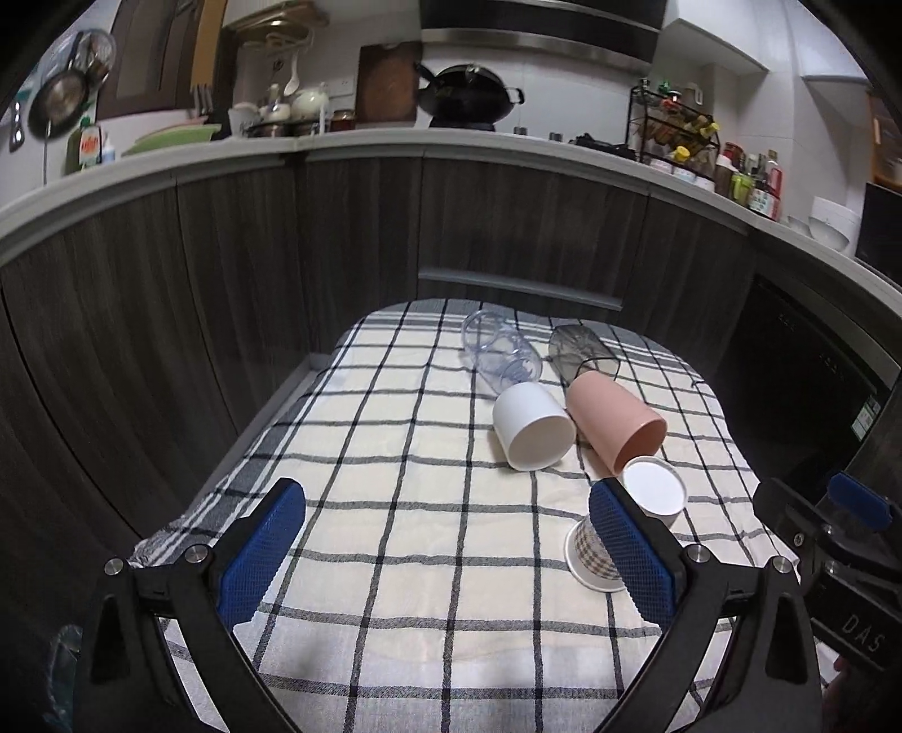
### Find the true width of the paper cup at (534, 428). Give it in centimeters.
6.3 centimetres

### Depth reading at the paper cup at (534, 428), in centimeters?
28.5 centimetres

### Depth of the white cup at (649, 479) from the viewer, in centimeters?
19.3 centimetres

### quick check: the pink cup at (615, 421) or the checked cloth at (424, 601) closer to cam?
the checked cloth

